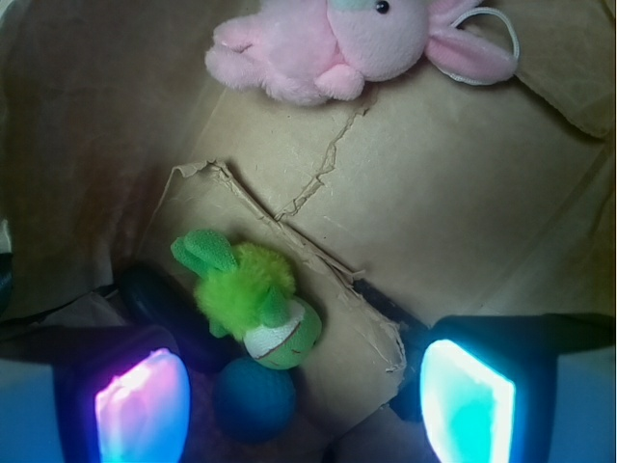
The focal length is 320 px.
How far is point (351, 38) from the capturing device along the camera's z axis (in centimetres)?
10.3

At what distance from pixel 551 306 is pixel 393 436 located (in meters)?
0.094

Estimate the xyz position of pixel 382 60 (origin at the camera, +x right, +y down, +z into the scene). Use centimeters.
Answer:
(3.0, -6.0, 10.6)

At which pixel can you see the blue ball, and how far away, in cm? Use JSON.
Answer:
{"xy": [254, 398], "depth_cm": 13.9}

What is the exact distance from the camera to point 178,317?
0.531ft

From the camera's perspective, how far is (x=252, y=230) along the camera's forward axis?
6.10 inches

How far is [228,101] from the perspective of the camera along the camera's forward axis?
14.9cm

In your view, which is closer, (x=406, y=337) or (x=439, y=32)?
(x=439, y=32)

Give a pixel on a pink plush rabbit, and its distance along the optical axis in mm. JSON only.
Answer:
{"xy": [352, 43], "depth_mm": 104}

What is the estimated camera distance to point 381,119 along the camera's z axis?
0.436 feet

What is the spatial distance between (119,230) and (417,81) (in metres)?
0.160

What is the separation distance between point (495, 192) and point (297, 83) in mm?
90

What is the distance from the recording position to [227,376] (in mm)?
146

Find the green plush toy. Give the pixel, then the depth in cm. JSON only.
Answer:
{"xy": [253, 299], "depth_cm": 12.8}

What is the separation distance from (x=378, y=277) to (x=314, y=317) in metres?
0.034

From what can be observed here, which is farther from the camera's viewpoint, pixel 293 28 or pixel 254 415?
pixel 254 415

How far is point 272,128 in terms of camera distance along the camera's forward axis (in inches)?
5.74

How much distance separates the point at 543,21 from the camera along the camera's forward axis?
109mm

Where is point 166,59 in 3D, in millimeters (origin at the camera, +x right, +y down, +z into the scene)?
(-57, -79, 138)
